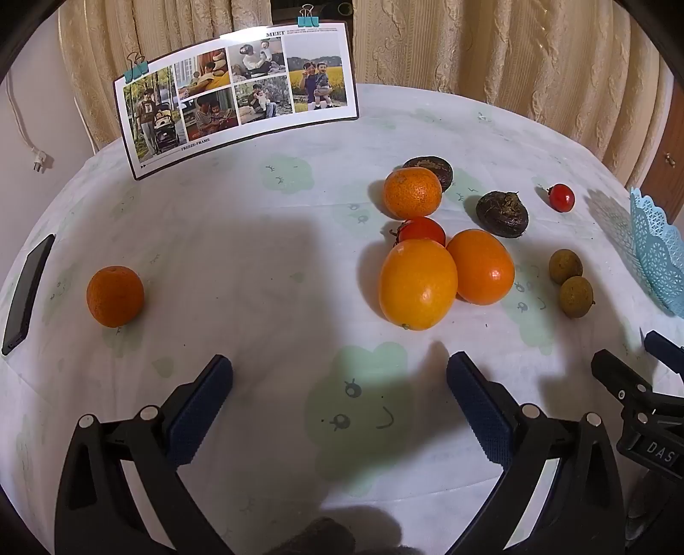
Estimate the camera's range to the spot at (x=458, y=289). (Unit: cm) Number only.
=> 12.2
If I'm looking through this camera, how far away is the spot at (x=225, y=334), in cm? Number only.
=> 12.2
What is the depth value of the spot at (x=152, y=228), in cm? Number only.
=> 17.4
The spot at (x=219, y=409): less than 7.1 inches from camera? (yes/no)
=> yes
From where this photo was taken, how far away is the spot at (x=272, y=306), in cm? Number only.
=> 13.1
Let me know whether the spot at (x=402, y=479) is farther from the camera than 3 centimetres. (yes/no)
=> yes
